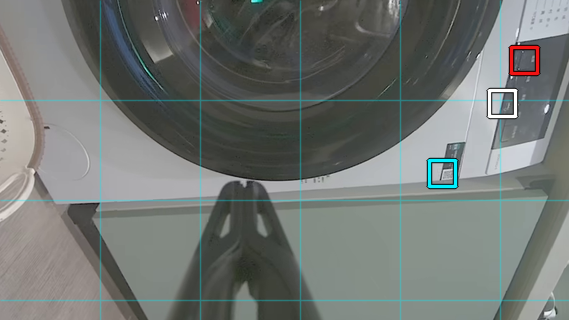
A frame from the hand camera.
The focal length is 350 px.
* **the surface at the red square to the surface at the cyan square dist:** 18 cm
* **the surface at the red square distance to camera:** 45 cm
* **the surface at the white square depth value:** 48 cm
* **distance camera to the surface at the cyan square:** 54 cm
